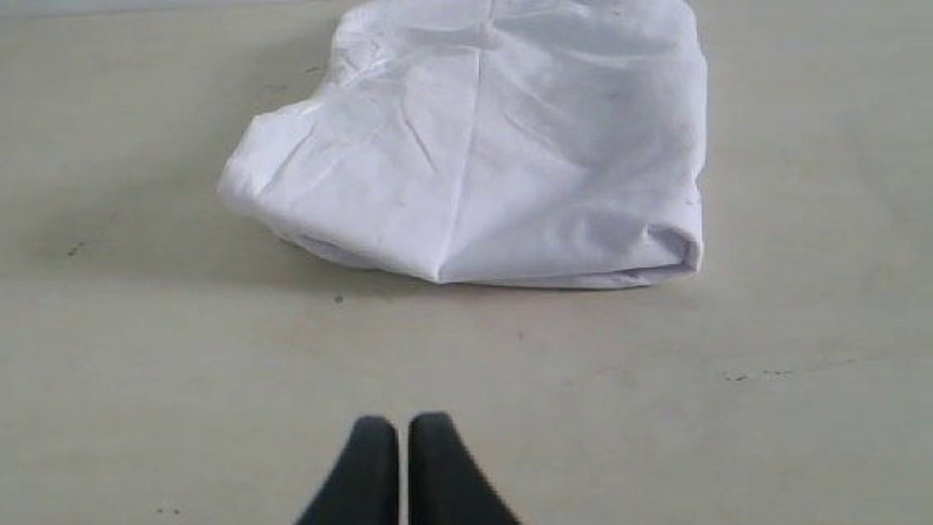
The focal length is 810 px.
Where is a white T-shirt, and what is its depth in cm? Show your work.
Pixel: (499, 125)
Opposite edges: (263, 114), (705, 114)
Size in pixels = 705 - 263 = 442 px
Physical size: about 21.4 cm
Distance = focal length * physical size / size in pixels = 810 * 21.4 / 442 = 39.2 cm
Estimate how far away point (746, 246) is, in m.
0.371
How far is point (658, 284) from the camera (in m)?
0.360
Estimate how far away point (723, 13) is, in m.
0.552
